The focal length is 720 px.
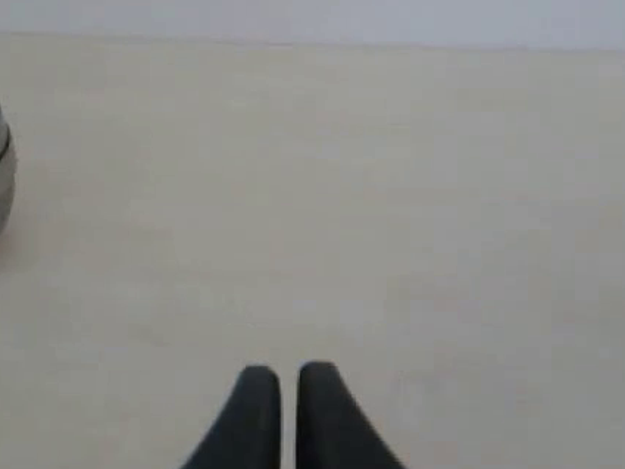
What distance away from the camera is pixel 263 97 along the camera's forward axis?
59.1 centimetres

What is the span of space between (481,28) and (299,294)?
372 millimetres

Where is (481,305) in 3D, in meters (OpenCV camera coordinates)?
(0.088, 0.037, 0.383)

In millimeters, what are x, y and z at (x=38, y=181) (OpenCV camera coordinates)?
(-187, -36, 492)

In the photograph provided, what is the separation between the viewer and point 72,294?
0.397 m

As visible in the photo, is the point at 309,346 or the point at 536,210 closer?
the point at 309,346

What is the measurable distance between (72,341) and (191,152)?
0.637 feet

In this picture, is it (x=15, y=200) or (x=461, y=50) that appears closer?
(x=15, y=200)

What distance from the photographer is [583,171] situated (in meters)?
0.486

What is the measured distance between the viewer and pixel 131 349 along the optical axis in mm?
362

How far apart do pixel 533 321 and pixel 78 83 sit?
43.6 centimetres

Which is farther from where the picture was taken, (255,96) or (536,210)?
(255,96)

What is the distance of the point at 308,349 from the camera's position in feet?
1.179

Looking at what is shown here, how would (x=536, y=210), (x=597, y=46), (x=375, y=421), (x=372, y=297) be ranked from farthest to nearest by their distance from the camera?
(x=597, y=46) > (x=536, y=210) > (x=372, y=297) > (x=375, y=421)

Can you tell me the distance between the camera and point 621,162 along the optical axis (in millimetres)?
496

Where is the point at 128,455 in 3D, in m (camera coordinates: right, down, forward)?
(-0.079, 0.094, 0.311)

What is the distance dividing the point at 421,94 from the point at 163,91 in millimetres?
213

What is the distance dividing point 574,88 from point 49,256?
16.56 inches

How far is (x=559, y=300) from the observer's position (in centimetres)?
38.5

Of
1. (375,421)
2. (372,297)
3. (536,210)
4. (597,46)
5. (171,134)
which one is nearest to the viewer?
(375,421)

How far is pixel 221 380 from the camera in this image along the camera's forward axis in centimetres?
34.4

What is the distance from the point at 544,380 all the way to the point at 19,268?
29.0 cm

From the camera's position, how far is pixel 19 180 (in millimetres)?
494
